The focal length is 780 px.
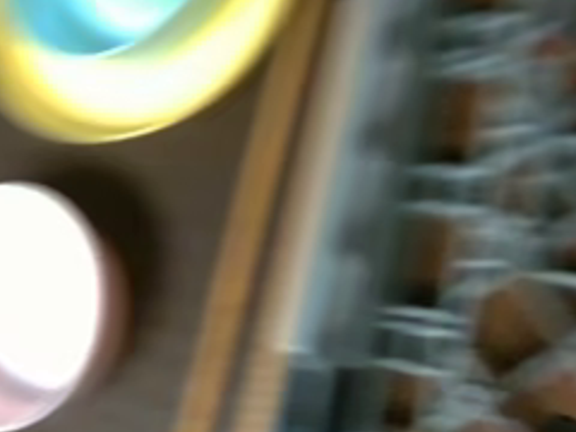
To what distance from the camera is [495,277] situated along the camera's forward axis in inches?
13.08

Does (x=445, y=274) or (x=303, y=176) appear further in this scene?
(x=303, y=176)

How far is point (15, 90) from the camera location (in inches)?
16.57

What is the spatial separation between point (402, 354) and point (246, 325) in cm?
7.2

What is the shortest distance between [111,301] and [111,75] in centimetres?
12.2

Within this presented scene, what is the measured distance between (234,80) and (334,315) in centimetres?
15.1

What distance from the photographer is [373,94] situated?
30.5cm

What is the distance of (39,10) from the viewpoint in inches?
15.33

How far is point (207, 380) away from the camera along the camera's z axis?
0.367 meters

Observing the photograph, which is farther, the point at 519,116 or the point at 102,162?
the point at 102,162

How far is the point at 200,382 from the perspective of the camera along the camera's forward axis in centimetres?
36.8

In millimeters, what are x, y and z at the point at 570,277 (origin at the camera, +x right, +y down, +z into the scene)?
(104, 23, 324)

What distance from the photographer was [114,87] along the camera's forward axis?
408 mm

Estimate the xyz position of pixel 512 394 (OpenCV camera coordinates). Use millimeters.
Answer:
(84, 69, 327)

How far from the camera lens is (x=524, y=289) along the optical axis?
329mm

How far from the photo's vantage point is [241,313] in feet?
1.212

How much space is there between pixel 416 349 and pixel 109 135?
0.601 ft

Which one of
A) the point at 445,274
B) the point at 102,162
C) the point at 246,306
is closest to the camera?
the point at 445,274

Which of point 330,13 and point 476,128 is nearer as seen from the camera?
point 476,128

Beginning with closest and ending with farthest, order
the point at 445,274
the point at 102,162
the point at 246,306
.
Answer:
the point at 445,274
the point at 246,306
the point at 102,162

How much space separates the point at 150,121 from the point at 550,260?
0.639ft

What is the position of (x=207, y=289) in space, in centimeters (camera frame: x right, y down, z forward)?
(-4.0, 3.5, 37.7)

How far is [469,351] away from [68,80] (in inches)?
9.73
